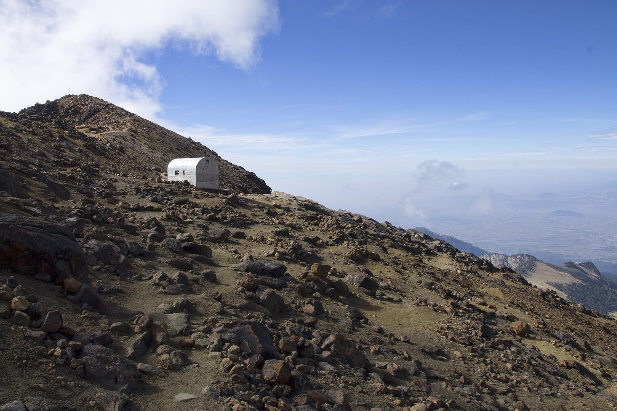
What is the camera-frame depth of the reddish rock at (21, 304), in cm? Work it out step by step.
Opposite edges: (11, 303), (29, 303)
Actual size across the line of sight ~ 27.4 cm
Size in pixels = 29 - 11 = 18 px
Focal length ~ 380 px
Distance = focal length * actual size / size in pixels = 380 * 27.4 / 18 = 578.4 cm
